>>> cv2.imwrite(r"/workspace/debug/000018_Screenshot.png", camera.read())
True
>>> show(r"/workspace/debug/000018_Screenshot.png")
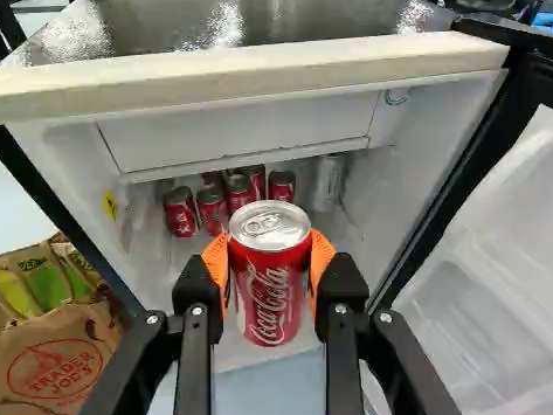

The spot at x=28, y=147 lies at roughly 0.205 meters from the camera.
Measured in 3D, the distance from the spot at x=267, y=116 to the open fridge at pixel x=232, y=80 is 0.075 meters.
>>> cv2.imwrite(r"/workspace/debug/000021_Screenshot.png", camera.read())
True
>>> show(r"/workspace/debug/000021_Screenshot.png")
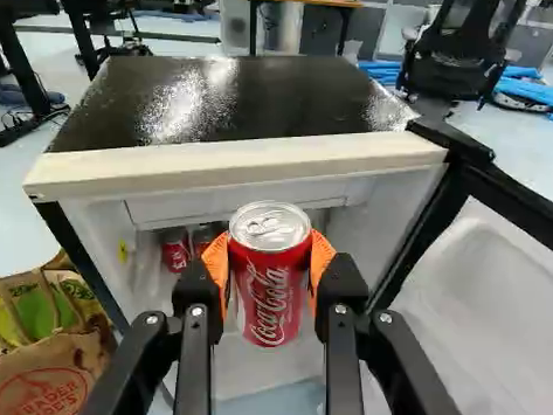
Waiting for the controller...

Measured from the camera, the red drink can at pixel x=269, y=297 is 0.190 meters away.
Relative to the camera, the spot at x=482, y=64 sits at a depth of 1.595 meters.
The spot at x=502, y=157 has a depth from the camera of 1.952 meters.
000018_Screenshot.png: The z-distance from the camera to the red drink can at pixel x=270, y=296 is 0.190 meters.
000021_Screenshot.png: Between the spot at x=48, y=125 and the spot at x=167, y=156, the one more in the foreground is the spot at x=167, y=156.
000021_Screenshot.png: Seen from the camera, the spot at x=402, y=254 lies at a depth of 0.431 meters.
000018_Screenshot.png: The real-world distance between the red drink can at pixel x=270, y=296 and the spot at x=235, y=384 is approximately 0.702 meters.
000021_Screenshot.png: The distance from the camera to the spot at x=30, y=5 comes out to 1.397 meters.
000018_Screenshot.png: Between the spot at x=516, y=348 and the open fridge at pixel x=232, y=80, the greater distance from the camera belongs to the spot at x=516, y=348.
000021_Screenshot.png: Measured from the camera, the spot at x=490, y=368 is 0.320 meters away.
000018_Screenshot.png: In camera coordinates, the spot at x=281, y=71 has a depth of 0.208 meters.
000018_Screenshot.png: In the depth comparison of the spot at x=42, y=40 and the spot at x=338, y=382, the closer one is the spot at x=338, y=382.
